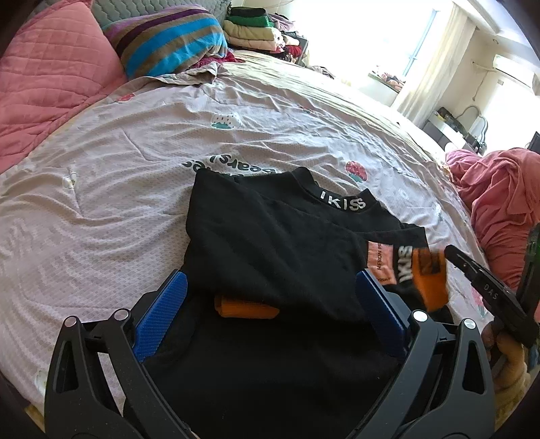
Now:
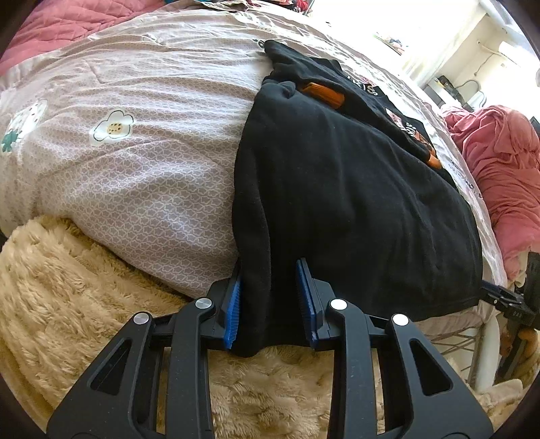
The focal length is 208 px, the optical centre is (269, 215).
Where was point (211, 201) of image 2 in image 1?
out of view
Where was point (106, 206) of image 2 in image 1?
out of view
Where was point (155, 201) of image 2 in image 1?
out of view
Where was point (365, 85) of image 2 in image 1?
[347, 200]
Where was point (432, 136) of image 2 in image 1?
[436, 225]
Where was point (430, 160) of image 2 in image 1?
hidden
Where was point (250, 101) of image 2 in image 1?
hidden
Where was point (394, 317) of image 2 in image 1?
on the gripper
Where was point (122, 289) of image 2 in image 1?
out of view
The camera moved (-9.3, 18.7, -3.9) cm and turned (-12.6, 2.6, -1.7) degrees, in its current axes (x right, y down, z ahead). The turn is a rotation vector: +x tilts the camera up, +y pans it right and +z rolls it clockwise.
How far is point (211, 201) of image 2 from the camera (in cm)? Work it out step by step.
In image 1: out of view, so can't triangulate
Depth ≈ 10.7 cm
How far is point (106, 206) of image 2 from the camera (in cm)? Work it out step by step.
In image 1: out of view, so can't triangulate
Depth ≈ 8.4 cm
